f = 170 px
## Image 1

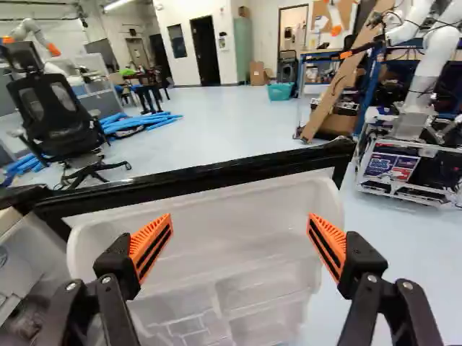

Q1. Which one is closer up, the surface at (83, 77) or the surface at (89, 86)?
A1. The surface at (83, 77)

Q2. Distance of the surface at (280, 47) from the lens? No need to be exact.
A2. About 5.3 metres

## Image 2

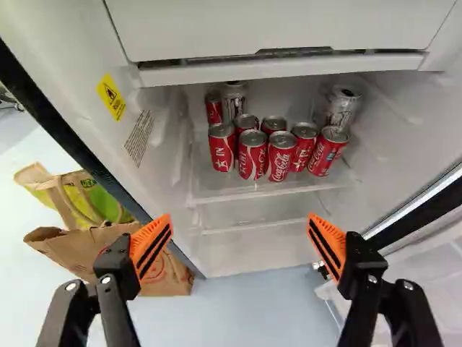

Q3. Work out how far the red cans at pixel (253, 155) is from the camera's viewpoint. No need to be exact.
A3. About 0.3 metres

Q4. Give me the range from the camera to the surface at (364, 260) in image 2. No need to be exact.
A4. About 0.1 metres

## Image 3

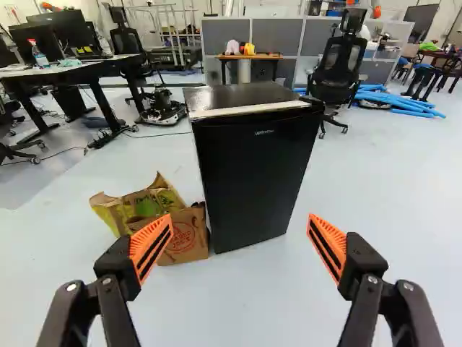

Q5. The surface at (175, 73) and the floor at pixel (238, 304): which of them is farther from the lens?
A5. The surface at (175, 73)

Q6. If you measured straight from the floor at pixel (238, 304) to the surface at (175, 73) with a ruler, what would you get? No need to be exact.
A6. About 5.6 metres

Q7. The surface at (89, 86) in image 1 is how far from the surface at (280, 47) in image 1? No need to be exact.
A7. About 5.2 metres

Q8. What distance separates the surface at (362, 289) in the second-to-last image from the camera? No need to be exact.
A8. About 0.1 metres

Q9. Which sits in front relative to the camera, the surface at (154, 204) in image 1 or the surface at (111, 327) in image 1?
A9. The surface at (111, 327) in image 1

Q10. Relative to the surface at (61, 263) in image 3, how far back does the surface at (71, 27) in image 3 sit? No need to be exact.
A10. About 0.6 metres

